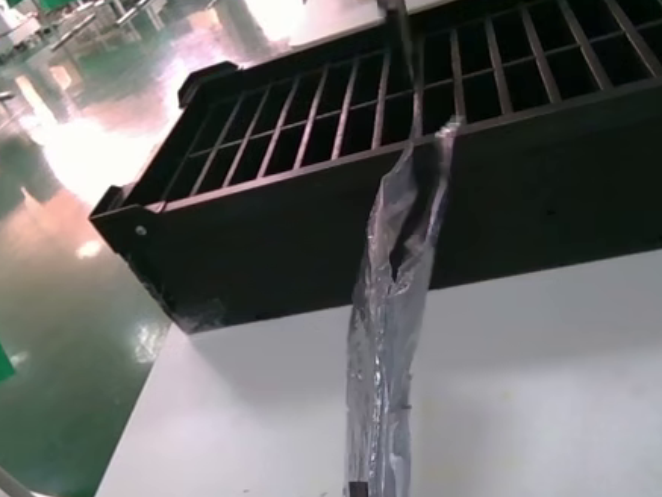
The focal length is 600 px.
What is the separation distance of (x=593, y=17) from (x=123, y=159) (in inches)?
120.76

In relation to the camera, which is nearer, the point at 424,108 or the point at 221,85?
the point at 424,108

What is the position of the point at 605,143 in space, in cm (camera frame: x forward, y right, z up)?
(43.3, 19.8, 7.6)

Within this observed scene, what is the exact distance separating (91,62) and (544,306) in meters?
5.670

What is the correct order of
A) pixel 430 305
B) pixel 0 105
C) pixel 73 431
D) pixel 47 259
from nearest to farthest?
pixel 430 305 → pixel 73 431 → pixel 47 259 → pixel 0 105

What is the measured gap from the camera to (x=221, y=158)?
659 mm

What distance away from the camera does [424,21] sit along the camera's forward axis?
710 millimetres

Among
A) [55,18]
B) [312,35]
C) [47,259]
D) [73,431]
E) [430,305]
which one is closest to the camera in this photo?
[430,305]

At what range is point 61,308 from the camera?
2314mm

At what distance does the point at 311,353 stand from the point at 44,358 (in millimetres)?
1838

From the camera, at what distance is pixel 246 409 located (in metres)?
0.533

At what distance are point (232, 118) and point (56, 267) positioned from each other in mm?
2191

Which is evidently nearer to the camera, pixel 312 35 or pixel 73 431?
pixel 312 35

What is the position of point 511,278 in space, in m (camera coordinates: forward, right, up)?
(0.530, 0.160, -0.027)

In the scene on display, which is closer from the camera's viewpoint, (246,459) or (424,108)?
(246,459)

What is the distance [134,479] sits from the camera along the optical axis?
515 mm

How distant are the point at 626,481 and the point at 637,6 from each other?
0.482 meters

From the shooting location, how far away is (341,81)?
0.717 meters

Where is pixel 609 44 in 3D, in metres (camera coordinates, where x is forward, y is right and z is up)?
(0.541, 0.250, 0.182)

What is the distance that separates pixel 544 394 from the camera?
42.9cm

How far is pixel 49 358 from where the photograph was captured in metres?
2.062

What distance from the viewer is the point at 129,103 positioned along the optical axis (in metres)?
4.084

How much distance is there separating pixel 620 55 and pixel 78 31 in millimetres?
6838
